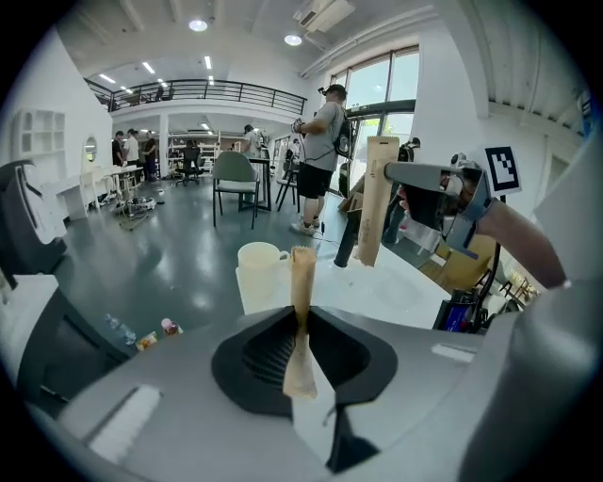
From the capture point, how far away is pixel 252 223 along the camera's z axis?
1685mm

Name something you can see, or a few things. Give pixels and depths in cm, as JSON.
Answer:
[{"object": "cup", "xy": [259, 272], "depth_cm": 25.5}]

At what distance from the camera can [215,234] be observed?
1332 millimetres

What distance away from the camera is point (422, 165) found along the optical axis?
0.138m

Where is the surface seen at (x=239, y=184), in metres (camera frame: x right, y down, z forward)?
(-0.673, -0.571, 1.468)

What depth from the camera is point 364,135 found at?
10.462ft

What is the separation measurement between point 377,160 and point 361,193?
263.4cm

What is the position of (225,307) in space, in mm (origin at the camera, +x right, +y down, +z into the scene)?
(-435, 419, 724)

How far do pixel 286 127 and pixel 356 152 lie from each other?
360.2cm

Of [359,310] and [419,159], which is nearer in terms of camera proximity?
[359,310]

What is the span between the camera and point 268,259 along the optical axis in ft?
0.911

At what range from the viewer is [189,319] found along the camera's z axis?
1.950ft

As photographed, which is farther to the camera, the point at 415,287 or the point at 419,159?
the point at 419,159

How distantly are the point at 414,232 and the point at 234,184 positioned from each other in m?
2.820

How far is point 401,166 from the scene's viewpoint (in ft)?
0.511

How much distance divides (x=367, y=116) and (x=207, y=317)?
4831mm

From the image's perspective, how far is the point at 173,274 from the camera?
2.654 ft

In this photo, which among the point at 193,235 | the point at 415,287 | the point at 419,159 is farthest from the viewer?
the point at 419,159
